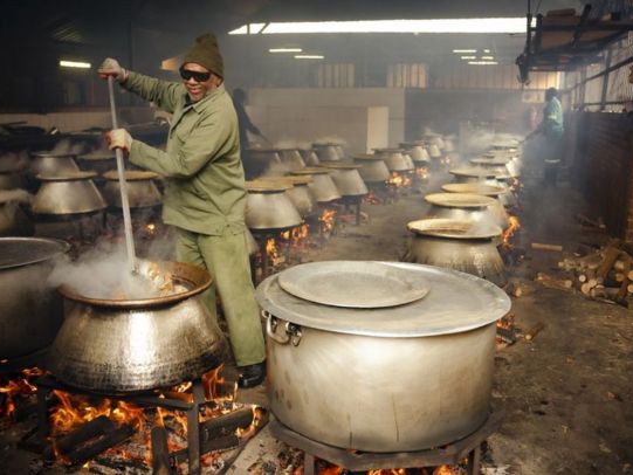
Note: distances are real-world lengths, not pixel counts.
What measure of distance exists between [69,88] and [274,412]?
12.6 metres

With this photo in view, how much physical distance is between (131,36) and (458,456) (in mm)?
14129

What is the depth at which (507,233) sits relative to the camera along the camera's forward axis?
7204 mm

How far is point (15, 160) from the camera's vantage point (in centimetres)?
940

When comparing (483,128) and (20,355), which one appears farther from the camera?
(483,128)

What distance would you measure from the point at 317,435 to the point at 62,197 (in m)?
5.24

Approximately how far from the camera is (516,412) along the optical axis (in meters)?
3.75

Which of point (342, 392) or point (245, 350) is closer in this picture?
point (342, 392)

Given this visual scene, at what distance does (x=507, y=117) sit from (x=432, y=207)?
17470 millimetres

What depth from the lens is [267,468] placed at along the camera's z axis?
3047 mm

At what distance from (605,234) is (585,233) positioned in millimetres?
370

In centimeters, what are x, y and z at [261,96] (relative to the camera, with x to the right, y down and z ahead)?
(-167, -430, 1696)

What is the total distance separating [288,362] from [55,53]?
492 inches

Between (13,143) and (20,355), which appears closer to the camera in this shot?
(20,355)

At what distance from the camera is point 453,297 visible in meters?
2.86

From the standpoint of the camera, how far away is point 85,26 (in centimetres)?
1313

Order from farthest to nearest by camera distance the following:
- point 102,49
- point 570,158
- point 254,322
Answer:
point 570,158 > point 102,49 > point 254,322

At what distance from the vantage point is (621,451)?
10.9 feet

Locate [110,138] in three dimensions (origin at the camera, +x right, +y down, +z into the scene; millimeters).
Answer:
(-1147, -552, 3135)

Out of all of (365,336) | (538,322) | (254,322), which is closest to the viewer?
(365,336)

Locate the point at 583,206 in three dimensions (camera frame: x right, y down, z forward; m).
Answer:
(5.89, -0.69, 12.02)

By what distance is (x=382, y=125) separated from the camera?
15.7 meters

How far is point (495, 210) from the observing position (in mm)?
5681
